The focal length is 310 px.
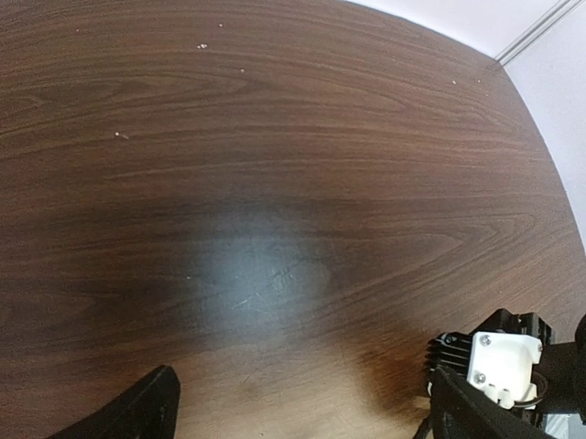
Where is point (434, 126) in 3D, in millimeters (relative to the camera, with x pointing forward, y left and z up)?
(377, -181, 139)

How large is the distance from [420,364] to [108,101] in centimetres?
38.3

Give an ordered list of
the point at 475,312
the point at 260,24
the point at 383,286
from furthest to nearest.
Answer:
the point at 260,24 > the point at 475,312 > the point at 383,286

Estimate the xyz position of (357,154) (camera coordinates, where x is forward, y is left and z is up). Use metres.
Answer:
(0.307, -0.058, 0.077)

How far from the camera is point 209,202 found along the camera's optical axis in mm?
237

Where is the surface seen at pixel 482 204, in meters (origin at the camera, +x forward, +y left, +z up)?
(0.365, -0.245, 0.033)

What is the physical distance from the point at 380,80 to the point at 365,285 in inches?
10.75

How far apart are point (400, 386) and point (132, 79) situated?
384mm

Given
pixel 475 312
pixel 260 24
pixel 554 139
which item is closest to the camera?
pixel 475 312

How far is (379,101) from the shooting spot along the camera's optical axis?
35.1 centimetres

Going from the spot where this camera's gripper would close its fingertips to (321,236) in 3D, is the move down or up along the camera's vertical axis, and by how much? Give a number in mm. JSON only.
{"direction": "up", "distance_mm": 46}

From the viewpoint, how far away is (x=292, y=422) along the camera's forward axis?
8.04 inches

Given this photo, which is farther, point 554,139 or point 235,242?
point 554,139

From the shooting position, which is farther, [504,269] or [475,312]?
[504,269]

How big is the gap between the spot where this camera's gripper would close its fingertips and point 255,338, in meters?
0.13

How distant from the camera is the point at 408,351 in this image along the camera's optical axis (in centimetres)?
25.7

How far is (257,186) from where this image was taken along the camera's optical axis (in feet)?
0.84

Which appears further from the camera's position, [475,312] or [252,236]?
[475,312]

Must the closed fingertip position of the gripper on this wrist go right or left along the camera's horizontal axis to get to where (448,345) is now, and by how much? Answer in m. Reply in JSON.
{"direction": "right", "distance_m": 0.093}

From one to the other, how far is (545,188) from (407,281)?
0.45 meters

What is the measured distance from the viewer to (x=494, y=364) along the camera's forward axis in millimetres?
165

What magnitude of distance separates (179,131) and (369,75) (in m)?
0.25

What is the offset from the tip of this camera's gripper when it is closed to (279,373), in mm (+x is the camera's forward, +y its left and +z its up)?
(121, 17, -56)

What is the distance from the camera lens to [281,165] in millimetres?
271

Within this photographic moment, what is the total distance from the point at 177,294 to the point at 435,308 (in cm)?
23.9

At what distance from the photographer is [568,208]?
0.51 meters

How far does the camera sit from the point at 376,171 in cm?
30.9
